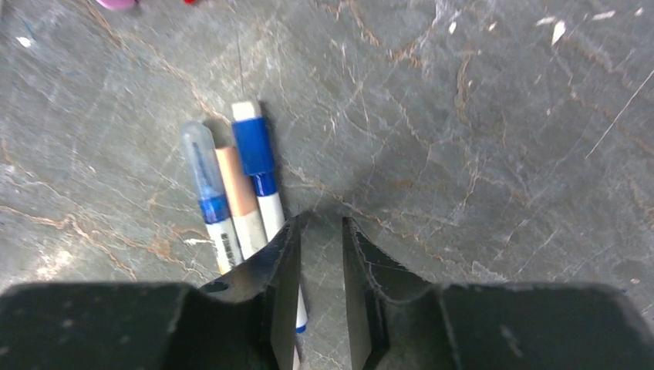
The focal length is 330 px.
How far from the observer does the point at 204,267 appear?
0.163 meters

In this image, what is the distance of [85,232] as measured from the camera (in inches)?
6.34

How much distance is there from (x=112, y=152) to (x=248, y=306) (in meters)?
0.134

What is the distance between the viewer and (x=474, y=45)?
0.135 m

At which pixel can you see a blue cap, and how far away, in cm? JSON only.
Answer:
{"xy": [254, 147], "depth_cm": 13.9}

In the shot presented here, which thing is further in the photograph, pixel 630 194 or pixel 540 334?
pixel 630 194

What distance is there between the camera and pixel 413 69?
13.8 cm

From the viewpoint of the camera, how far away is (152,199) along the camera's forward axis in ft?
0.511

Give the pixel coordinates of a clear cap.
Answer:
(198,154)

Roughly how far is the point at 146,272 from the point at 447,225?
148 millimetres

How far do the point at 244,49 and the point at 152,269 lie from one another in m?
0.114

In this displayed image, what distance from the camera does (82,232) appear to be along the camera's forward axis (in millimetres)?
161

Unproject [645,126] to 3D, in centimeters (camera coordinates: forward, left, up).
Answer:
(14.0, -13.6, 2.5)

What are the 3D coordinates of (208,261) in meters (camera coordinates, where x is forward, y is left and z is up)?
(0.163, 0.057, -0.037)

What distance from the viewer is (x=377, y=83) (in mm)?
140

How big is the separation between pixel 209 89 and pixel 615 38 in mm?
167

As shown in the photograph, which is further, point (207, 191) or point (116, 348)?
point (207, 191)

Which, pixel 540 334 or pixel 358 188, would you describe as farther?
pixel 358 188

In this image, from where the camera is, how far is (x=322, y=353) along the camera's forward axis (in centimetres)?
17.3
